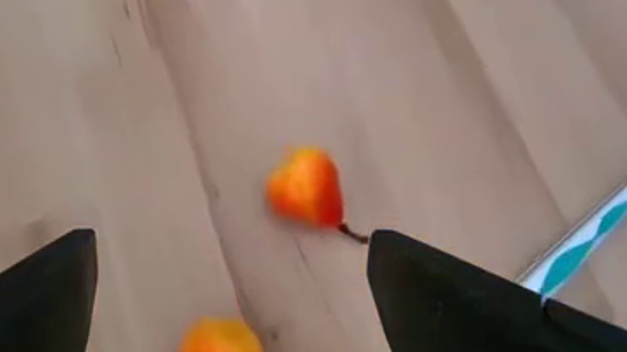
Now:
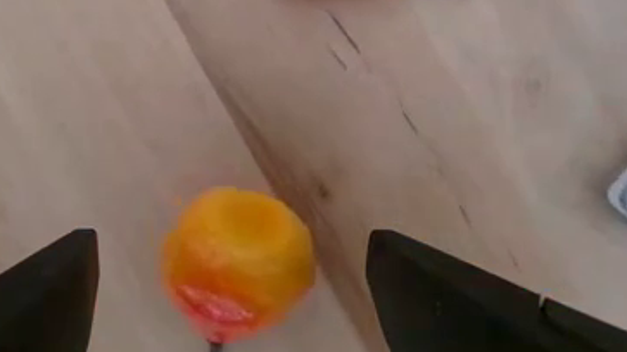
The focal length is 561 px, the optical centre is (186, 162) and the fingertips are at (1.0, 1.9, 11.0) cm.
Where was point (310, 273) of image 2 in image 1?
out of view
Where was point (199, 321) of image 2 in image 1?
out of view
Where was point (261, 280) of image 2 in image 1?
out of view
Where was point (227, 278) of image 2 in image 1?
out of view
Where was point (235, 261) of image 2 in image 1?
[223, 349]
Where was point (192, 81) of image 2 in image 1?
[214, 256]
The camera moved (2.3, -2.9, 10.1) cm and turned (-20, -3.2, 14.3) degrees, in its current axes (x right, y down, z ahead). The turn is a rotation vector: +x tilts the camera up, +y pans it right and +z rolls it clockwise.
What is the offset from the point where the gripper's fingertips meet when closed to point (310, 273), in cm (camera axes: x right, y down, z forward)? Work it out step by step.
Match in image 1: out of view, so can't triangulate
Depth by eye ≈ 11.4 cm
Right of the camera = (x − centre x) × depth ÷ focal length = (310 − 186) × 11.4 ÷ 561 = 2.5 cm
Down from the camera = (y − centre y) × depth ÷ focal length = (273 − 162) × 11.4 ÷ 561 = 2.3 cm
From the fingertips = (right, down, depth) − fingertips = (2.5, 2.3, 11.4) − (1.0, 1.9, 11.0) = (1.5, 0.4, 0.4) cm
Between the fingers? yes
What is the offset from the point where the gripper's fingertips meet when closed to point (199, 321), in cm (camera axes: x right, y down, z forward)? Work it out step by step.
Match in image 1: out of view, so can't triangulate
Depth by eye ≈ 11.2 cm
Right of the camera = (x − centre x) × depth ÷ focal length = (199 − 186) × 11.2 ÷ 561 = 0.3 cm
Down from the camera = (y − centre y) × depth ÷ focal length = (321 − 162) × 11.2 ÷ 561 = 3.2 cm
From the fingertips = (right, down, depth) − fingertips = (0.3, 3.2, 11.2) − (1.0, 1.9, 11.0) = (-0.7, 1.3, 0.2) cm
Between the fingers? maybe
